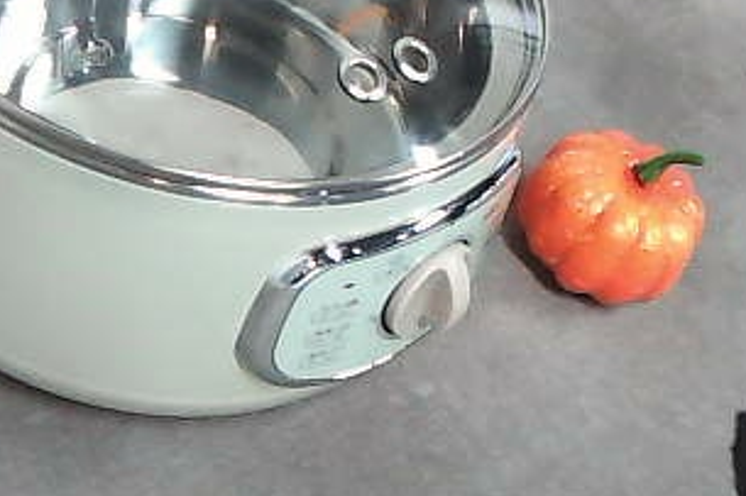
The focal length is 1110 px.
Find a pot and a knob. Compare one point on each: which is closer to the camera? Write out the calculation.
Pot: at (184, 42), depth ~ 50.1 cm
Knob: at (429, 299), depth ~ 36.5 cm
Comparison: 36.5 < 50.1
Answer: knob
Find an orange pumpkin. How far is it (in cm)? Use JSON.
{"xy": [607, 206], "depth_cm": 48.1}
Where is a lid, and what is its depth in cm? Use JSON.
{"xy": [255, 30], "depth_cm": 49.5}
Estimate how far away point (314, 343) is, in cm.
35.6
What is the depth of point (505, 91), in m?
0.38
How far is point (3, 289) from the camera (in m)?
0.34
